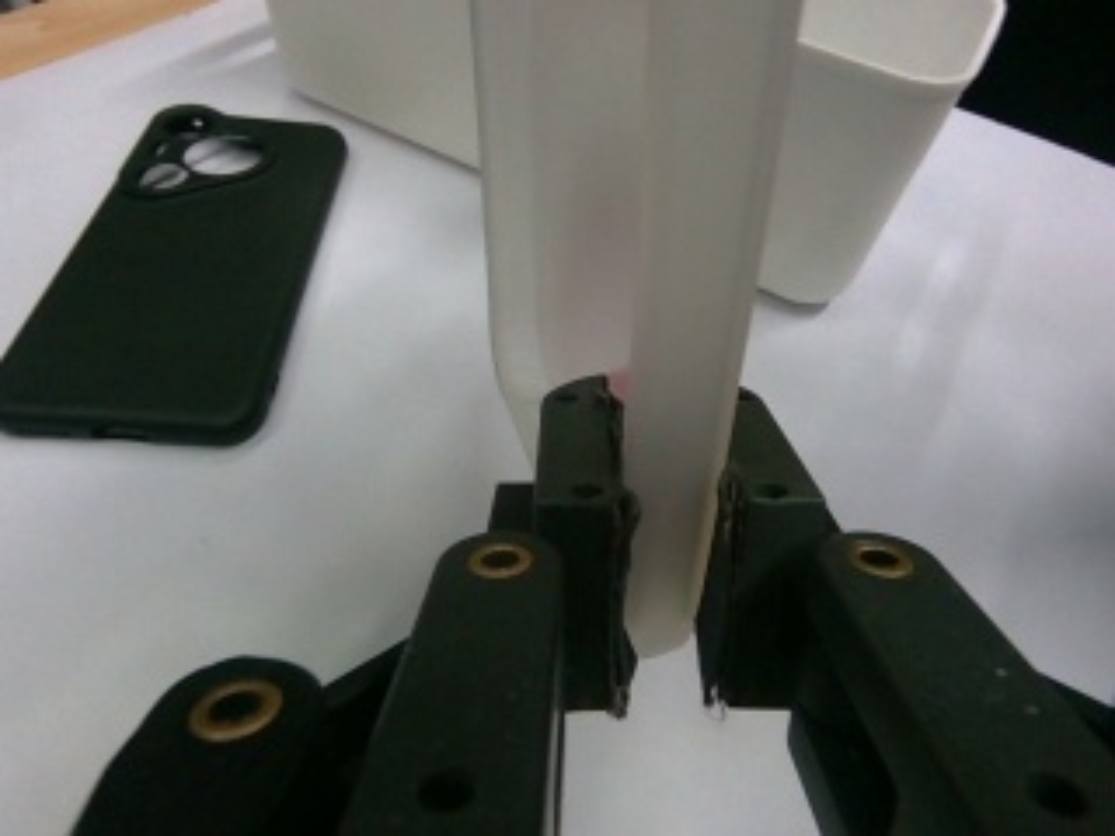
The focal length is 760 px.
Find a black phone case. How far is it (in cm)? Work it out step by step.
Location: (165, 283)
Edge pixels: (73, 251), (293, 318)
Size in the image = √((293 - 73)² + (318 - 251)²) = 230 px
True size ≈ 7.7 cm
Distance = focal length × true size / size in the image = 760 × 7.7 / 230 = 25.4 cm
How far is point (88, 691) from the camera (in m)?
0.170
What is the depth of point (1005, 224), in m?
0.344
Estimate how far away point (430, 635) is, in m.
0.062
